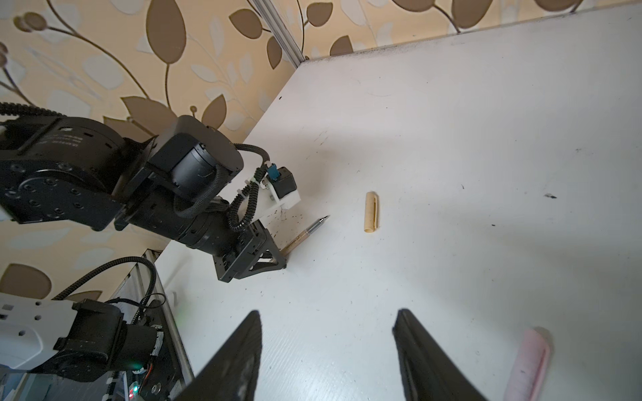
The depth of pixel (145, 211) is 8 in.
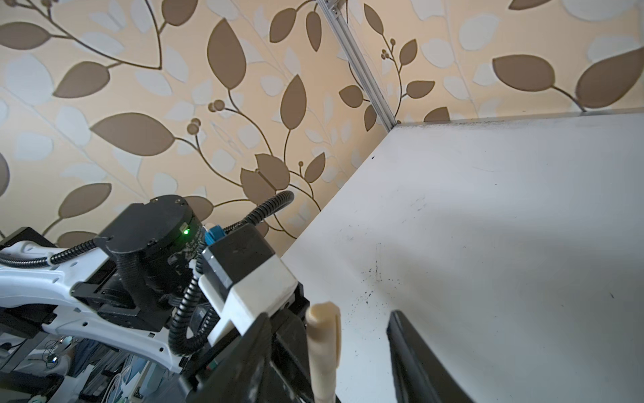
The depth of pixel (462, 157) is 20 in.
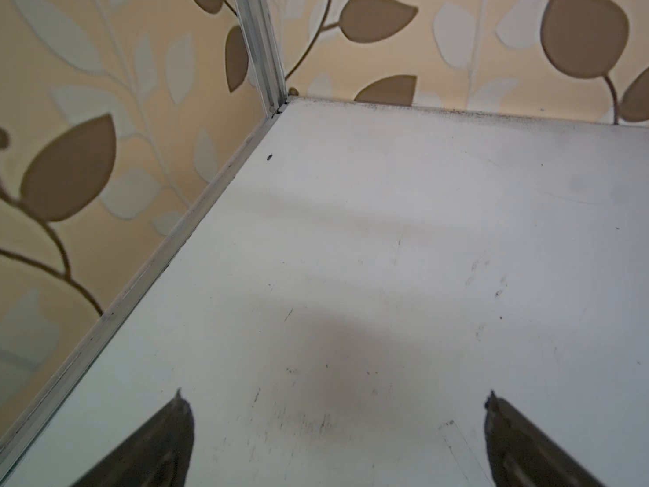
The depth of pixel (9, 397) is 11 in.
